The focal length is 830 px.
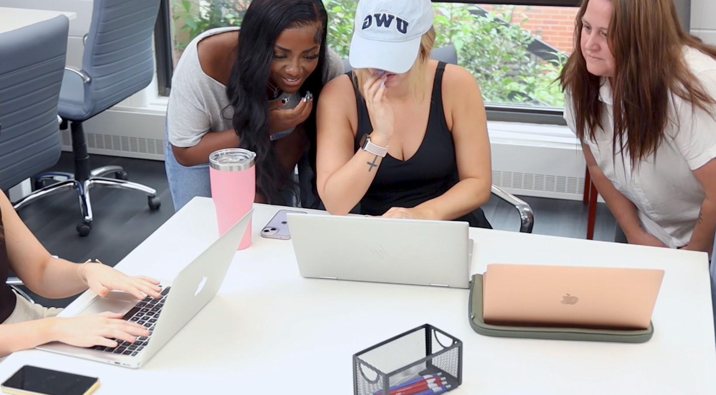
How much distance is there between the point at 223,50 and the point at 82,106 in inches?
53.0

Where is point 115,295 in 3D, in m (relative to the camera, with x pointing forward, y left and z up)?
(1.58, 0.47, -0.19)

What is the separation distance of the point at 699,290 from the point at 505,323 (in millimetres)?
426

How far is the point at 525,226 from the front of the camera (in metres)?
2.23

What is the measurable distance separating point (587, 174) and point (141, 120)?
2.14 meters

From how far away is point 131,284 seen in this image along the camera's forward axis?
1.54 metres

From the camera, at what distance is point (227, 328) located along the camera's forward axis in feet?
4.94

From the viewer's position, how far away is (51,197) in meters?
3.78

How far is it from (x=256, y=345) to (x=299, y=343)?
0.25 ft

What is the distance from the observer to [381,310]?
5.13ft

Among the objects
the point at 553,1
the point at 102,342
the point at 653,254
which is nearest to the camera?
the point at 102,342

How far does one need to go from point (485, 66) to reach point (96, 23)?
69.9 inches

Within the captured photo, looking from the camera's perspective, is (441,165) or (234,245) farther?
(441,165)

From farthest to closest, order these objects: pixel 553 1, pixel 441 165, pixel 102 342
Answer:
pixel 553 1 > pixel 441 165 > pixel 102 342

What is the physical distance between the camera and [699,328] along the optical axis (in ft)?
4.92

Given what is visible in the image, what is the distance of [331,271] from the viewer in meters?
1.65

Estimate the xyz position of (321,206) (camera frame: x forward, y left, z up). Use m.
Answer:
(2.38, 0.11, -0.03)

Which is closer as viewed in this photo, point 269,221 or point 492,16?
point 269,221

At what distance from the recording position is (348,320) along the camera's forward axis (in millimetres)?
1527

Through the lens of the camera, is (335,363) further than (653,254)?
No

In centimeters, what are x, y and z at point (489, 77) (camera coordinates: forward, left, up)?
(393, -62, 56)

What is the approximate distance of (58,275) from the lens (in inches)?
68.9

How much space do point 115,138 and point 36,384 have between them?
3037 millimetres
